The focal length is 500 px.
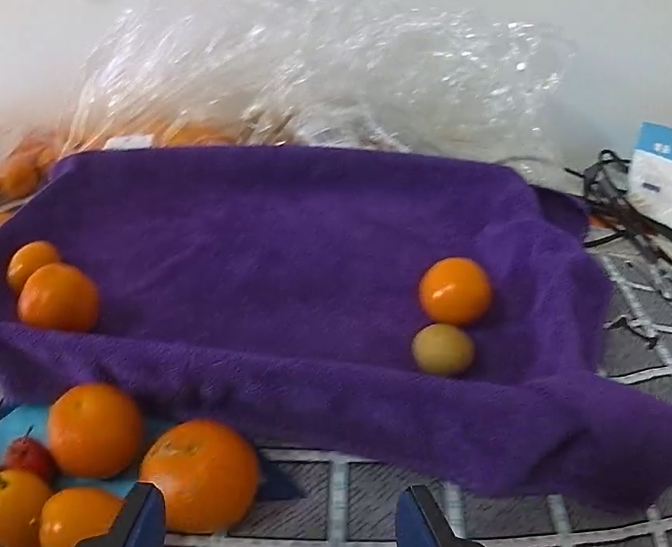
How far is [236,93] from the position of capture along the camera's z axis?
1.375 feet

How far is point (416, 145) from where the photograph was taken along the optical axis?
14.47 inches

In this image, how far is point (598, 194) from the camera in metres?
0.371

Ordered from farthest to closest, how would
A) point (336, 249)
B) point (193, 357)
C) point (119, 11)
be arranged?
1. point (119, 11)
2. point (336, 249)
3. point (193, 357)

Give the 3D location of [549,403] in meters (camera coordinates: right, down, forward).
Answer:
(0.075, 0.042, 0.157)

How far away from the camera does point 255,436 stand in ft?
0.622

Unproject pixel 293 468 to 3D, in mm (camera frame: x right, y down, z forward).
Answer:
(-15, 74, 178)

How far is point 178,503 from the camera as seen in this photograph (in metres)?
0.142

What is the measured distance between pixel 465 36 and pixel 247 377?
0.322m

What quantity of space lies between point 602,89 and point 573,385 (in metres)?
0.426

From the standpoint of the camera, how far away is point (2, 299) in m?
0.247

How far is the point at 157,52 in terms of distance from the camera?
0.403m

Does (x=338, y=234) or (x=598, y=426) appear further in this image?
(x=338, y=234)

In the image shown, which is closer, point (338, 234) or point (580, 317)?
point (580, 317)

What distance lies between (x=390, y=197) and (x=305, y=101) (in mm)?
127

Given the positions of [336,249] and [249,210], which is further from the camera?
[249,210]

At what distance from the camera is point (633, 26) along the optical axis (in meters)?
0.407

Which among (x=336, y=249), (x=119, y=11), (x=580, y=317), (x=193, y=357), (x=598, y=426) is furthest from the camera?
(x=119, y=11)

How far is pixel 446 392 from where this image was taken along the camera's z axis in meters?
0.164

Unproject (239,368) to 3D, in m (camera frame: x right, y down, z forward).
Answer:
(-0.035, 0.034, 0.174)

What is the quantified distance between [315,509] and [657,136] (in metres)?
0.436

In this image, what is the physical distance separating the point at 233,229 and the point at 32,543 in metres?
0.222

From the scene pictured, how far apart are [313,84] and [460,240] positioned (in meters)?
0.196
